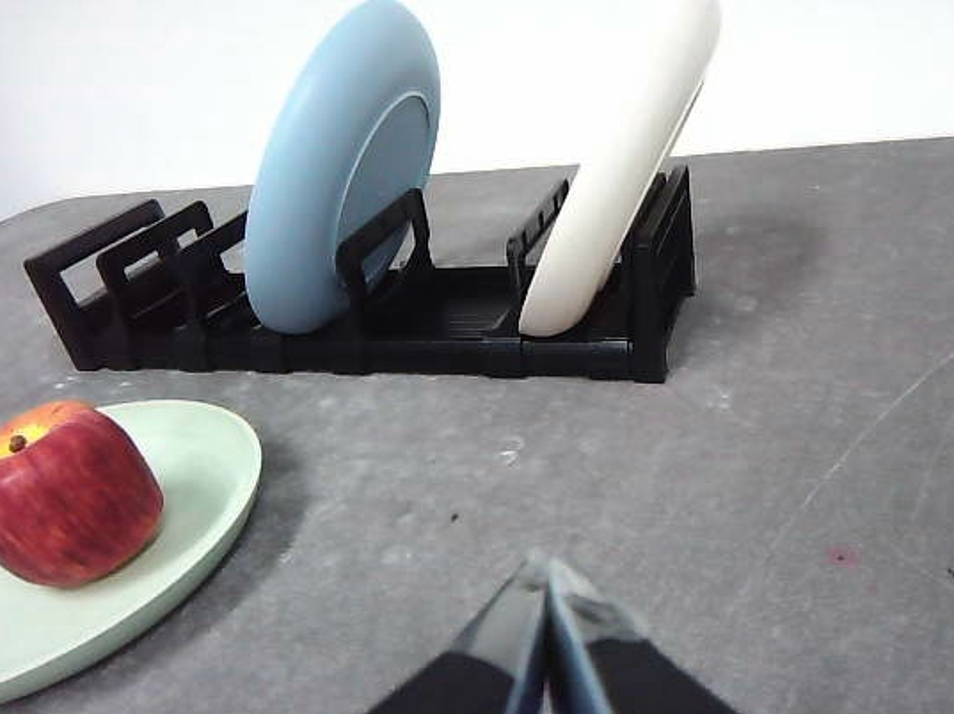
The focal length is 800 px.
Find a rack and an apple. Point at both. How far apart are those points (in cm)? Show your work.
Rack: pixel (169, 309), depth ≈ 54.4 cm
Apple: pixel (63, 492), depth ≈ 31.1 cm
Difference in the image plane ≈ 12.4 cm
Depth difference = 54.4 − 31.1 = 23.3 cm
Distance = √(difference in the image plane² + depth difference²) = √(12.4² + 23.3²) = 26.4 cm
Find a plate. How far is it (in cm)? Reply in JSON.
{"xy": [34, 634], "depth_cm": 32.7}
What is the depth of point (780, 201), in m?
0.614
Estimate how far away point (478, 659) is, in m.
0.094
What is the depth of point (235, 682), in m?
0.292
